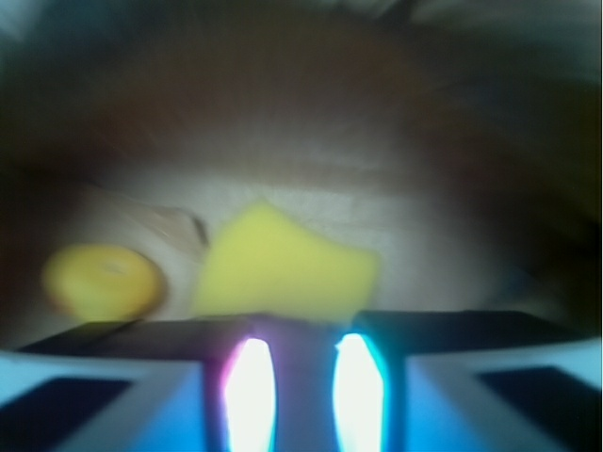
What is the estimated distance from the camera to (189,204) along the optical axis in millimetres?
133
